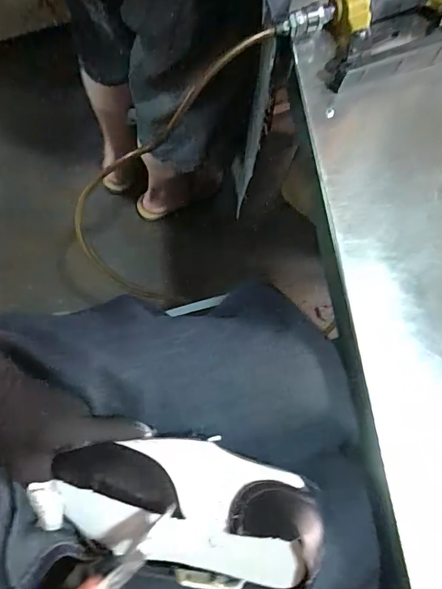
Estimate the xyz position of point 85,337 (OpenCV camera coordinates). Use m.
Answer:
(-0.134, 0.043, 0.411)

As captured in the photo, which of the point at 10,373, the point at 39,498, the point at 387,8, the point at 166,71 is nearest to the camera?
the point at 39,498

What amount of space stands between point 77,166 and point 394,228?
926mm

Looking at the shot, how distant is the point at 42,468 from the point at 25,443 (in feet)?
0.082

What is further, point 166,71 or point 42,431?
point 166,71

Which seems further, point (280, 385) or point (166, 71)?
point (166, 71)

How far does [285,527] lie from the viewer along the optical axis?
29.8 cm

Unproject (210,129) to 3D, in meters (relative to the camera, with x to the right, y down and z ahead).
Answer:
(-0.022, -0.281, 0.763)

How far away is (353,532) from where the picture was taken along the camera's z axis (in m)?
0.370

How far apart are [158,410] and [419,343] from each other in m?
0.241

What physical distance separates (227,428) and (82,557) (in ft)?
0.545

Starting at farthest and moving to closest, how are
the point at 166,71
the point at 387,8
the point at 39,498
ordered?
the point at 166,71, the point at 387,8, the point at 39,498

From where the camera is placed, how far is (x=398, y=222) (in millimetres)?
427

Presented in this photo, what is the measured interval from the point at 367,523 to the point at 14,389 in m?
0.329

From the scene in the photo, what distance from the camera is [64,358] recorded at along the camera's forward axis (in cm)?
39.4

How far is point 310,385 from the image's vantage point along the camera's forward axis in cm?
39.0

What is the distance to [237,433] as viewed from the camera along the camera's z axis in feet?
1.319

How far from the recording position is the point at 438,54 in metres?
0.474

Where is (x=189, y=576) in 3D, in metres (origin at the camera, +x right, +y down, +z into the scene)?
(-0.026, 0.229, 0.335)

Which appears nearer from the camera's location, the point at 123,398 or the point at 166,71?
the point at 123,398

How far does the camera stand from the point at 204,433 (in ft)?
1.320

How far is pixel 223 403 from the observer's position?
39.9cm

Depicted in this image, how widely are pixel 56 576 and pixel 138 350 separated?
199 mm
